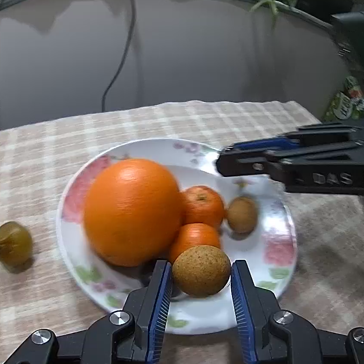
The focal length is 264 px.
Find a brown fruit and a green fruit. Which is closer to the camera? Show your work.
Brown fruit: pixel (242, 214), depth ≈ 20.0 cm
Green fruit: pixel (11, 244), depth ≈ 14.5 cm
Depths: 14.5 < 20.0
Answer: green fruit
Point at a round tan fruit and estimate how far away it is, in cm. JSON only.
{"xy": [201, 271], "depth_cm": 11.4}
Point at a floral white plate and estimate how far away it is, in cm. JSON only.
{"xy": [281, 255], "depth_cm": 18.5}
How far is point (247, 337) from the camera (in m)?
0.07
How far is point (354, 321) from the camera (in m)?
0.18
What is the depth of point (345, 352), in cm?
6.2
